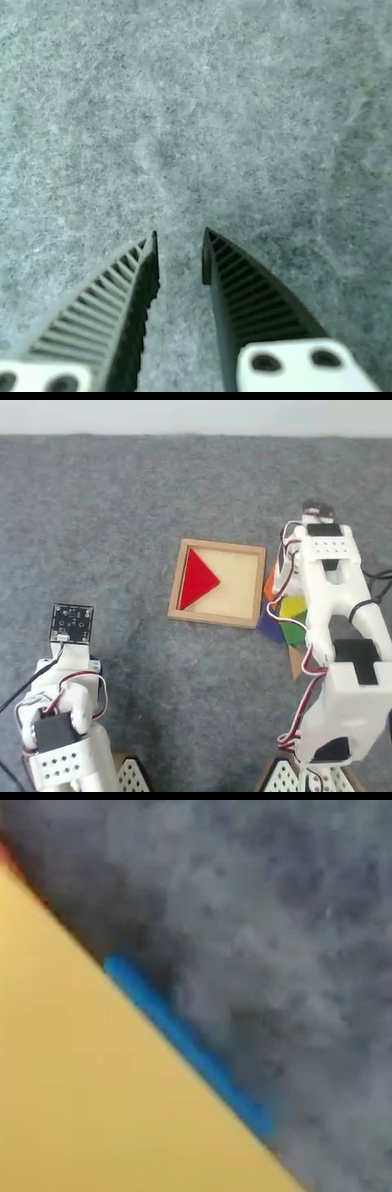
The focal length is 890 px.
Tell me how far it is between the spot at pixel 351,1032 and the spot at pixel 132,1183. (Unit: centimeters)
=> roughly 5 centimetres
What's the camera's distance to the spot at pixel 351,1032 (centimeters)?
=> roughly 13 centimetres
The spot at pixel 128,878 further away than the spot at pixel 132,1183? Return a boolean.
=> true
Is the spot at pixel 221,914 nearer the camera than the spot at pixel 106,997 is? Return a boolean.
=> false
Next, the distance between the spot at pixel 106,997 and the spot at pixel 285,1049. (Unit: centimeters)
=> roughly 4 centimetres
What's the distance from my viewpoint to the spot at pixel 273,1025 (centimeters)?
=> roughly 13 centimetres
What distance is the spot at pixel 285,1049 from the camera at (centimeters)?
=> roughly 13 centimetres
